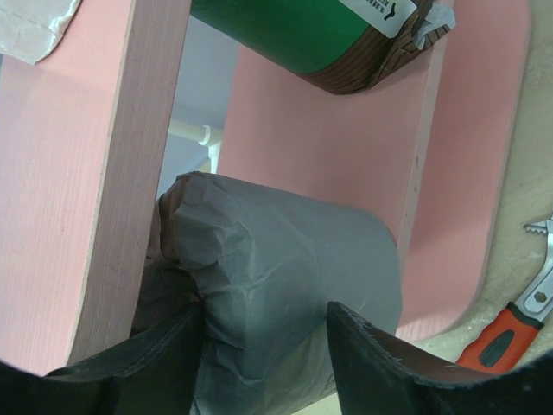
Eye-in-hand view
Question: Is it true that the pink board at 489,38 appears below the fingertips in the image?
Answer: no

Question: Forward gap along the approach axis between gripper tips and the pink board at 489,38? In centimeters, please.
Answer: 27.6 cm

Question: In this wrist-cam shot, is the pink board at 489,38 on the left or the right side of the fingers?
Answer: right

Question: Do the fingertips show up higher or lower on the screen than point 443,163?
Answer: lower

